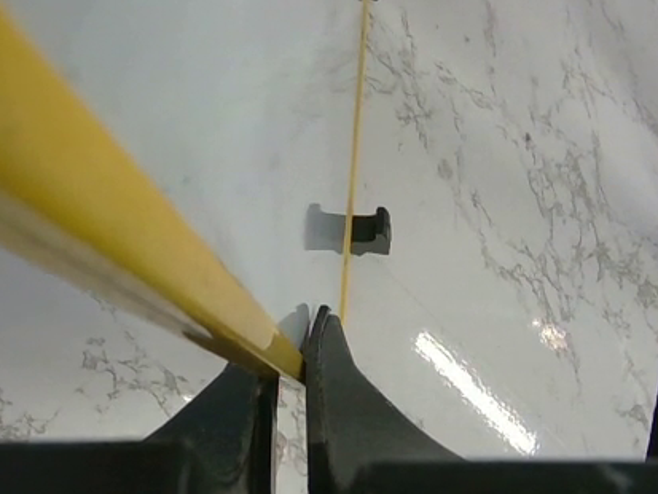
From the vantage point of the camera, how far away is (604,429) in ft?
1.45

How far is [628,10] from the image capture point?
0.58m

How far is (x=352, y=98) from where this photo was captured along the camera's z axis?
0.33m

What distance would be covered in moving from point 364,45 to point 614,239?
10.78 inches

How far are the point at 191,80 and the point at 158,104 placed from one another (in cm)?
2.1

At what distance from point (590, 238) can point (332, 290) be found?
0.26 m

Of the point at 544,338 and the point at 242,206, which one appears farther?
the point at 544,338

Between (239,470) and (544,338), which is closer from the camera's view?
(239,470)

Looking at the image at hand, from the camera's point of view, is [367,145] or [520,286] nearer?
[367,145]

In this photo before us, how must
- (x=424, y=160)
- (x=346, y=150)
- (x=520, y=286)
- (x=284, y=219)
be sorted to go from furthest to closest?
(x=520, y=286), (x=424, y=160), (x=346, y=150), (x=284, y=219)

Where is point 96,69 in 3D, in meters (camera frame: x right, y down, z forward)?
(-0.090, -0.069, 0.238)

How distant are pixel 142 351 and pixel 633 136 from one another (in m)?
0.47

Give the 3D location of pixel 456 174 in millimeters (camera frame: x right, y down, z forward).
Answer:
(76, -43, 379)

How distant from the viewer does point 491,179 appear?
400mm

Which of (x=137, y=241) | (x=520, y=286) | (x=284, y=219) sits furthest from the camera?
(x=520, y=286)

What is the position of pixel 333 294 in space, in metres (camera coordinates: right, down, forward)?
(0.002, 0.023, 0.303)

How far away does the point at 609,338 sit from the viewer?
1.528ft

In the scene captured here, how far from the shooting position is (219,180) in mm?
268

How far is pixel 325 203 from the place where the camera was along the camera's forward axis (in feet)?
1.01

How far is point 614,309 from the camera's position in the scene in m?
0.48

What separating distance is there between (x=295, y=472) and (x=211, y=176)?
13.4 centimetres

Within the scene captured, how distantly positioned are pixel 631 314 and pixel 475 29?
0.827 ft

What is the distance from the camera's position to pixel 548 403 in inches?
15.87
